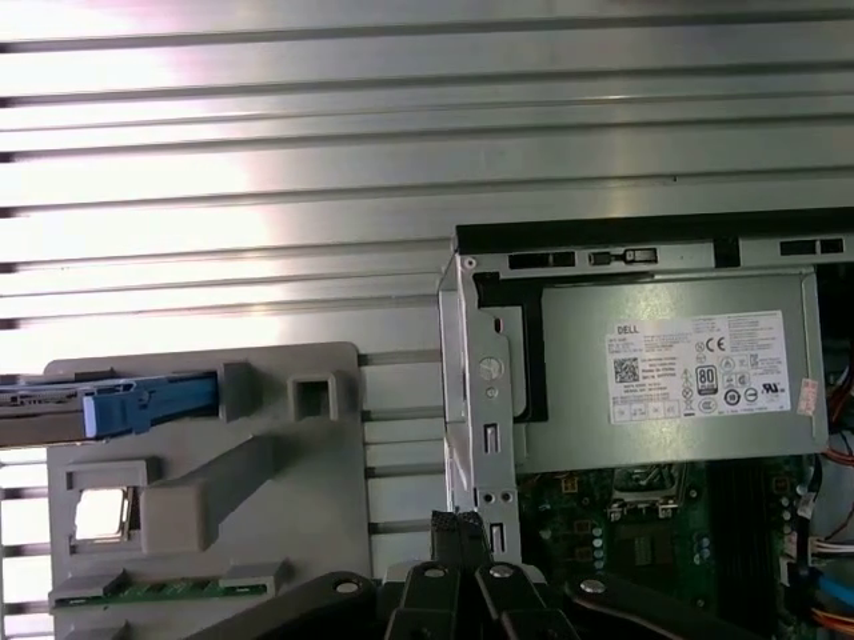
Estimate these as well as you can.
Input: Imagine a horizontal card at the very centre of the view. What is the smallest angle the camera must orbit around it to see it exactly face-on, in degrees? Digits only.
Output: 3
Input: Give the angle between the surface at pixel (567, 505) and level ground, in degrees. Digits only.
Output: 4
